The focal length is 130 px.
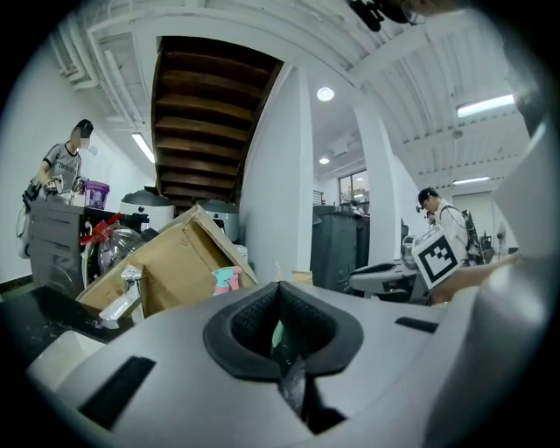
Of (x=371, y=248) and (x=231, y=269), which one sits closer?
(x=231, y=269)

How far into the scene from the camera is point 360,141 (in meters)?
4.56

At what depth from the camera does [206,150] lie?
1.46 metres

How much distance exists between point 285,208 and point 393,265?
69.1cm

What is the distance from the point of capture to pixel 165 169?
152.2cm

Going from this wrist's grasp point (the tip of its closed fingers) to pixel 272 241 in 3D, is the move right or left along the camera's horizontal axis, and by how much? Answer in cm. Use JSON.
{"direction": "left", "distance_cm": 5.3}

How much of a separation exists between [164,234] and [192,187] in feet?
6.93

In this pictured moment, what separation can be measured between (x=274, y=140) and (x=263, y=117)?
0.85m

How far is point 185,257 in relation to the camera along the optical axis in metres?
0.26

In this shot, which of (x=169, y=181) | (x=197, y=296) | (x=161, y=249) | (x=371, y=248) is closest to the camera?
(x=161, y=249)

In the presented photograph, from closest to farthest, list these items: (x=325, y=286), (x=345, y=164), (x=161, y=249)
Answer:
(x=161, y=249)
(x=325, y=286)
(x=345, y=164)

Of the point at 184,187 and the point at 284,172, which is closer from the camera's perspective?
the point at 284,172

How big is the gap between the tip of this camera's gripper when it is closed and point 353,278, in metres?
0.18

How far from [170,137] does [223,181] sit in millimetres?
997

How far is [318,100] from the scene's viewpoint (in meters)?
3.14

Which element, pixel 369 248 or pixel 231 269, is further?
pixel 369 248

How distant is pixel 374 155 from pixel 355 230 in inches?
30.96

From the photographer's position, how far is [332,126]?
4.18 m

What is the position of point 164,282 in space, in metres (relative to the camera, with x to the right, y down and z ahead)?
(-0.274, 0.150, 0.242)

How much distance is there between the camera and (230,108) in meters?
1.17

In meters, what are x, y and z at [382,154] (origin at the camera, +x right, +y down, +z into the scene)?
(0.990, -0.626, 0.980)

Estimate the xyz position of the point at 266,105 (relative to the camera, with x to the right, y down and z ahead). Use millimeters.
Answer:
(-167, -1597, 1483)

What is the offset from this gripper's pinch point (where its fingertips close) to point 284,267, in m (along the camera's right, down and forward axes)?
(0.031, 0.240, 0.681)

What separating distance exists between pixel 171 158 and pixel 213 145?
0.65m

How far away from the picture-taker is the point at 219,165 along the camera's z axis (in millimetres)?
1740

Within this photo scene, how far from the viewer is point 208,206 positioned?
3.942 ft

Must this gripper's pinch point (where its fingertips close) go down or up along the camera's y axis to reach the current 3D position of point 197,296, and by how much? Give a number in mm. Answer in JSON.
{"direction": "down", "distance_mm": 135}
